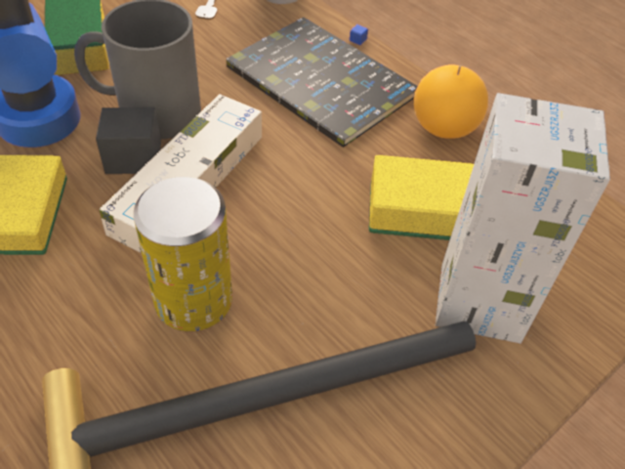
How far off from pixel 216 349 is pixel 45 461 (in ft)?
0.488

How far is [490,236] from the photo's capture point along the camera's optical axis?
484 millimetres

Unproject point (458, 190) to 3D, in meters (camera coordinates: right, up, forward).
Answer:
(0.134, 0.041, 0.631)

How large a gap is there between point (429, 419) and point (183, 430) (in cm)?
18.6

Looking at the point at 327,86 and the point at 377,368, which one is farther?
the point at 327,86

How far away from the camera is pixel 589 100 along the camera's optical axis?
1818mm

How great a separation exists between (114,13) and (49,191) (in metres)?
0.189

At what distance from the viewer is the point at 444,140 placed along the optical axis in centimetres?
73.2

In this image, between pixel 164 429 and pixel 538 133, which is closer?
pixel 538 133

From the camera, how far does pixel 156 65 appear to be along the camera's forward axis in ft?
2.110

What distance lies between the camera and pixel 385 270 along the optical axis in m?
0.618

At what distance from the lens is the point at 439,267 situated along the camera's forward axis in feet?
2.044

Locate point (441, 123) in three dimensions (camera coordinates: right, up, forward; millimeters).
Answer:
(131, 112, 694)

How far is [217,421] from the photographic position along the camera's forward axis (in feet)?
1.675

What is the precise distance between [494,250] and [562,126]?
0.099 meters

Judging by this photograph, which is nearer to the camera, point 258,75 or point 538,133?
point 538,133

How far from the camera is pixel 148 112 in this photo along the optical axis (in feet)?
2.180

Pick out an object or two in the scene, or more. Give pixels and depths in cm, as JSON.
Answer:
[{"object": "hammer", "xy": [229, 399], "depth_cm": 50.5}, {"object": "sponge", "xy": [68, 29], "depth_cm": 76.1}]
